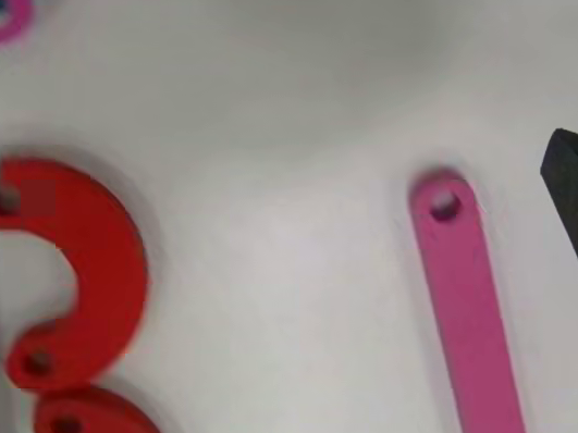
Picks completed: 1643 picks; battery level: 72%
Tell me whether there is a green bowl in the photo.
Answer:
No, there is no green bowl in the photo.
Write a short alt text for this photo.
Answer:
Flat, colourful pieces with holes lie on a pale surface, seen from a robot's wrist or gripper camera.
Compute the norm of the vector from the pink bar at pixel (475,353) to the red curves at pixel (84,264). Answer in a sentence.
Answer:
I get 11.6 cm.
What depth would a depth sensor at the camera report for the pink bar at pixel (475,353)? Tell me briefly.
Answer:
Depth: 21.3 cm.
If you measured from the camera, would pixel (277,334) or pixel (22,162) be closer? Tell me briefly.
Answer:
Pixel (22,162), I think.
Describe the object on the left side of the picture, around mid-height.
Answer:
It is a flat, red, curved piece with holes near its ends.
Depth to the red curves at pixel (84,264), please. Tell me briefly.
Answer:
Approximately 19.0 cm.
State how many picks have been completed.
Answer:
1643 picks
